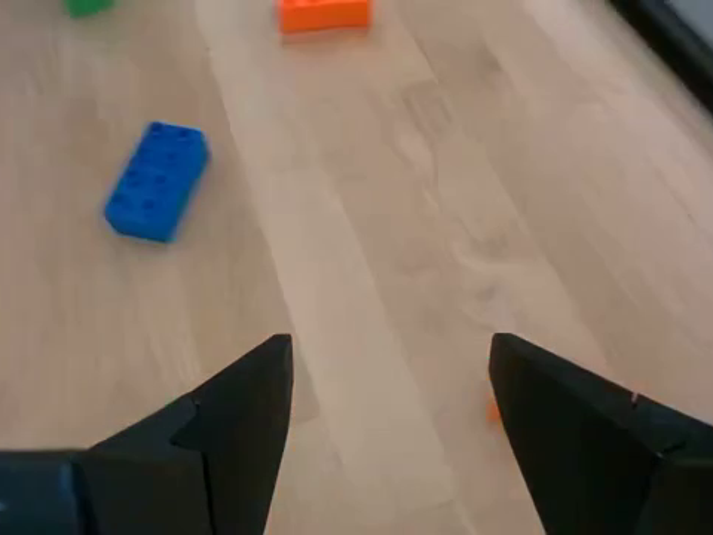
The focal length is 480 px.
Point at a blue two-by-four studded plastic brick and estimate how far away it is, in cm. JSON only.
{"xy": [150, 198], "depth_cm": 23.8}
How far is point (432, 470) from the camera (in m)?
0.201
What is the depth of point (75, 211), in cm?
25.3
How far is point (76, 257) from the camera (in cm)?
24.0
